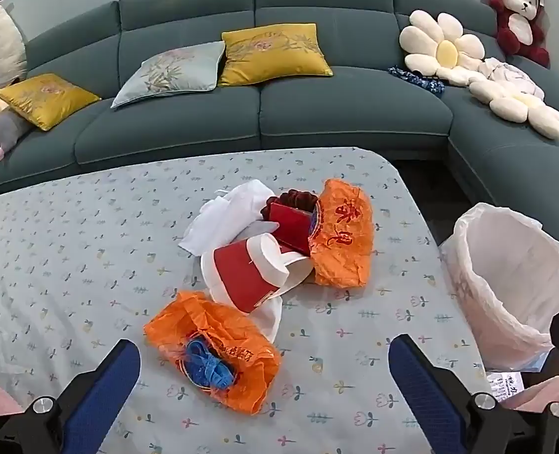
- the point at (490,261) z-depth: 47.7cm
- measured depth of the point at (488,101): 88.9cm
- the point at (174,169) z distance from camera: 58.5cm
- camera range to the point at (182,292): 30.6cm
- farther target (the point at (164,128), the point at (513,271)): the point at (164,128)
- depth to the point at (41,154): 92.0cm
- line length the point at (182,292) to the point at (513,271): 56.8cm
